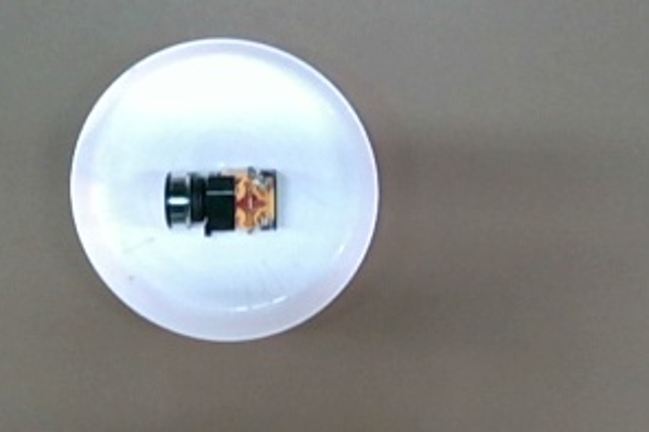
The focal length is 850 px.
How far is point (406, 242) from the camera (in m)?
0.53
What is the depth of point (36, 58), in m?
0.51
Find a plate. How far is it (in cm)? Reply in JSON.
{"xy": [211, 106], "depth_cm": 50.9}
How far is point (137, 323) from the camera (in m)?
0.55
